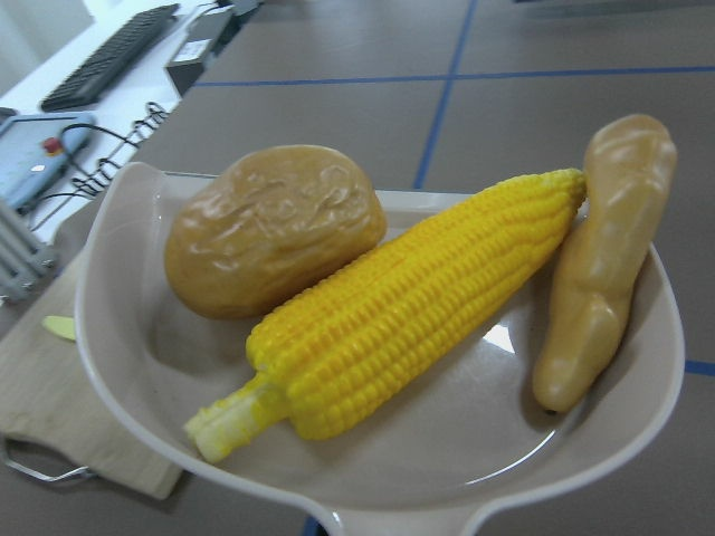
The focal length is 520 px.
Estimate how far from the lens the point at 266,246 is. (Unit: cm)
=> Estimated at 19.3cm.
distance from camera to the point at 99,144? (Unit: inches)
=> Approximately 36.1in.
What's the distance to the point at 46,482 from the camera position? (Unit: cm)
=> It's 39.3cm away.
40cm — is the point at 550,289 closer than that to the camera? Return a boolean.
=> true
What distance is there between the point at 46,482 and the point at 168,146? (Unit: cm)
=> Close to 44.7cm.
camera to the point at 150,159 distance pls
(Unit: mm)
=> The point at 150,159 sits about 684mm away.
